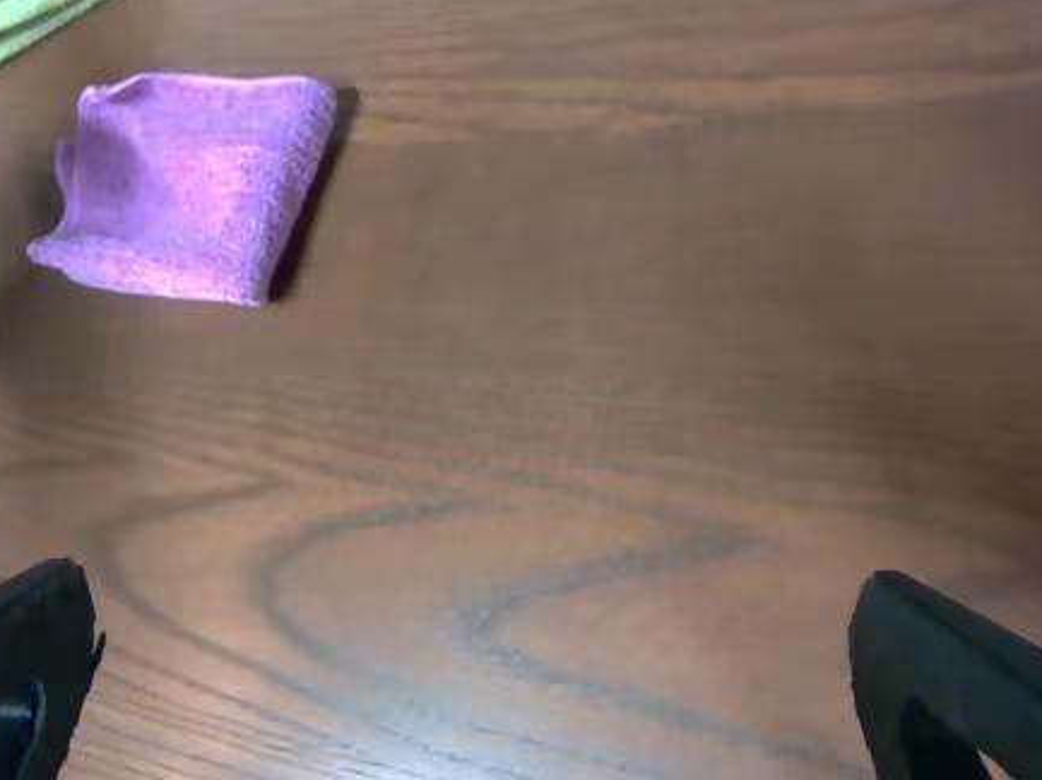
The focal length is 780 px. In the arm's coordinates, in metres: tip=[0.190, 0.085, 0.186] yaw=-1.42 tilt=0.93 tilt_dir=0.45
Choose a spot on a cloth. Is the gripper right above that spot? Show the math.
Cloth: pixel (191, 155)
Where the gripper would land: (682, 684)
Gap right in the picture: about -0.216 m
Gap up in the picture: about 0.253 m
Picture right, in the arm's axes = (cos(yaw), sin(yaw)) = (cos(-1.42), sin(-1.42)) = (0.150, -0.989)
Picture up, in the arm's axes = (-sin(yaw), cos(yaw)) = (0.989, 0.150)
Move = gap right * picture right + gap up * picture up = -0.216 * (0.150, -0.989) + 0.253 * (0.989, 0.150) = (0.218, 0.252) m
Goal = tip + move = (0.190, 0.085) + (0.218, 0.252) = (0.408, 0.337) m
Distance to move = sqrt(0.218^2 + 0.252^2) = 0.333 m
Lined up (within 0.02 m)? 0.333 >= 0.02, so no
